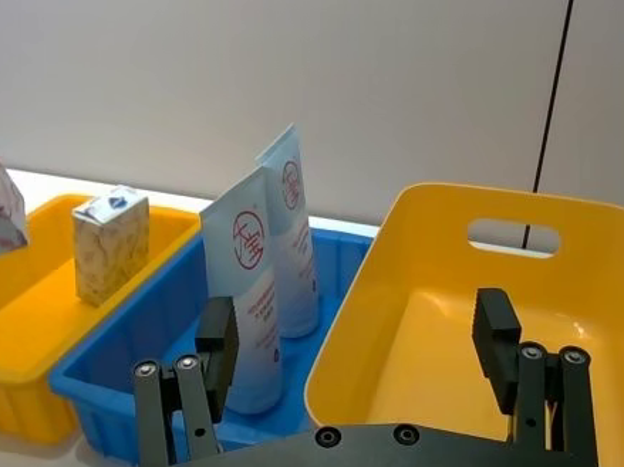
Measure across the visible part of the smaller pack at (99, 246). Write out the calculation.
Real size ≈ 6.5 cm
Endpoints: (73, 246), (148, 246)
Size in the image = 148 - 73 = 75 px
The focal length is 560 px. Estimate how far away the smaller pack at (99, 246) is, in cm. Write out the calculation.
Depth = focal length · real size / size in the image = 560 · 6.5 / 75 = 48.5 cm
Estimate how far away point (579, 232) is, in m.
0.398
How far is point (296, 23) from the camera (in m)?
0.542
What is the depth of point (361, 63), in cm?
54.0
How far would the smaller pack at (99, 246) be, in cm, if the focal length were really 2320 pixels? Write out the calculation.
Depth = focal length · real size / size in the image = 2320 · 6.5 / 75 = 201.1 cm
